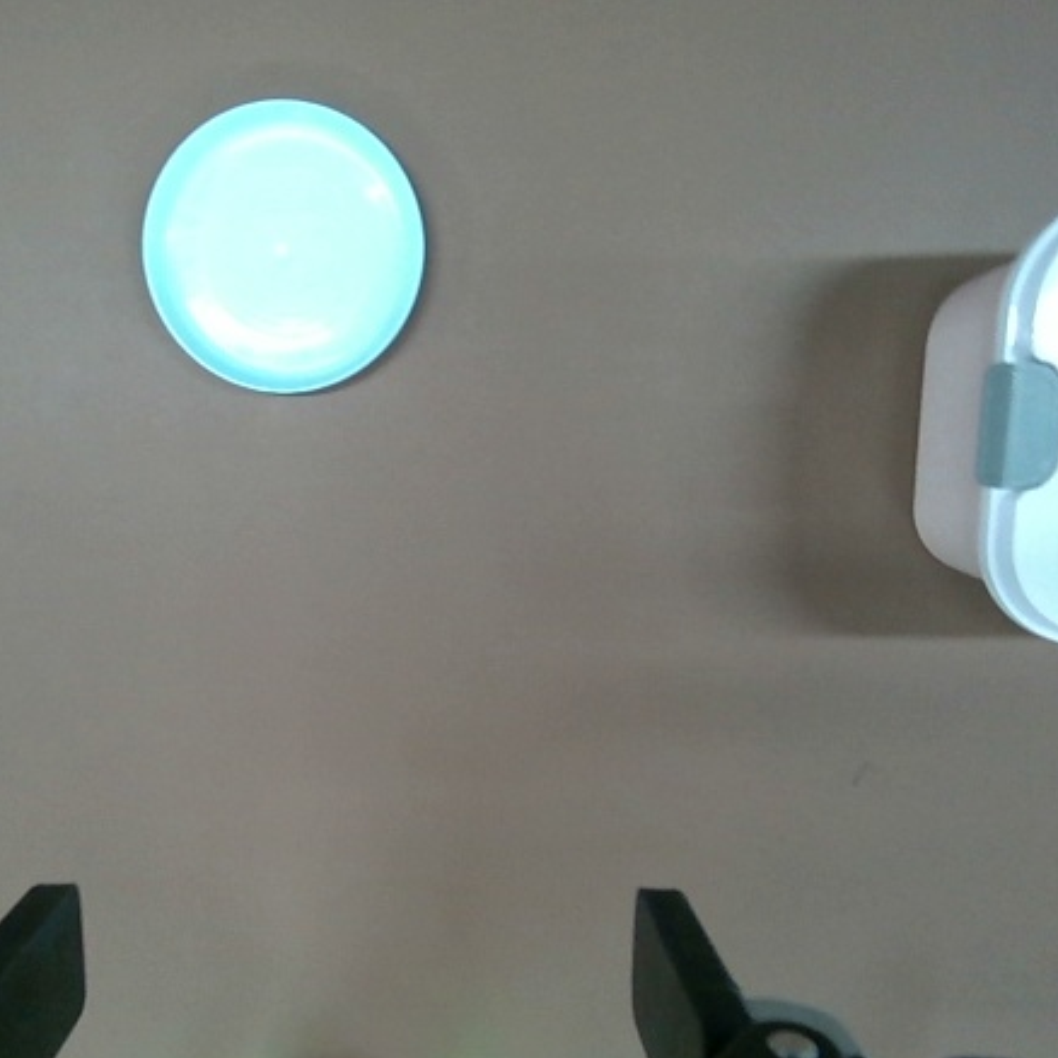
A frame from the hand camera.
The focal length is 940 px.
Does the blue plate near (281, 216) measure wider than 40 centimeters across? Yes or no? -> No.
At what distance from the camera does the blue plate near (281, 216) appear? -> Around 62.1 centimeters.
